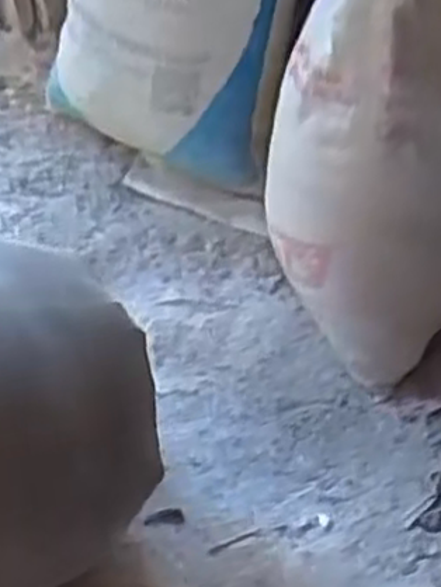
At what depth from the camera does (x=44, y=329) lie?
1043 millimetres

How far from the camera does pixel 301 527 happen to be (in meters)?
1.316

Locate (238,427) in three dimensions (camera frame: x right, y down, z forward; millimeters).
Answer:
(25, 195, 1443)

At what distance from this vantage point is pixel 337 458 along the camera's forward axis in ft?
4.577

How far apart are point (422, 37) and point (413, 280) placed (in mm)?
352

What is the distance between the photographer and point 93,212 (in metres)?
1.753

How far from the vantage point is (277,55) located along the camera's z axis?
1677mm

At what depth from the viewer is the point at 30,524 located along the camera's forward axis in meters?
1.018

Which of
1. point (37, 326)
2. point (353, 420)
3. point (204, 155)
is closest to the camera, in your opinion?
point (37, 326)

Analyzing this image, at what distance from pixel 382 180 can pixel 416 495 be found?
0.423 metres

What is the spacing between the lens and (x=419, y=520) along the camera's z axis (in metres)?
1.279

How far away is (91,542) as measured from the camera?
109.1 cm

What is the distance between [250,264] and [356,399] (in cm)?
33.8

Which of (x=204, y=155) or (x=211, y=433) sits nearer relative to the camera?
(x=211, y=433)

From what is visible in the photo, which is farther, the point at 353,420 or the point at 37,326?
the point at 353,420

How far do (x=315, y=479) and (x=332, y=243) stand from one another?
0.327m

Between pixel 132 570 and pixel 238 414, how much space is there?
307mm

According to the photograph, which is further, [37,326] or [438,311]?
[438,311]

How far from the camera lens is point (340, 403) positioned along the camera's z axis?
144.9cm

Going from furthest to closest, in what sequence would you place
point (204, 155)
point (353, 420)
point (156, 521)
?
1. point (204, 155)
2. point (353, 420)
3. point (156, 521)

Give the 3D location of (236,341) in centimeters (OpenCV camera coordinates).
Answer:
(2.5, 7.5, 153.7)

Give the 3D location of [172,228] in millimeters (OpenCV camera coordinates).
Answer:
(-79, -106, 1723)

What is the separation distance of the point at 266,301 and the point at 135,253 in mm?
260
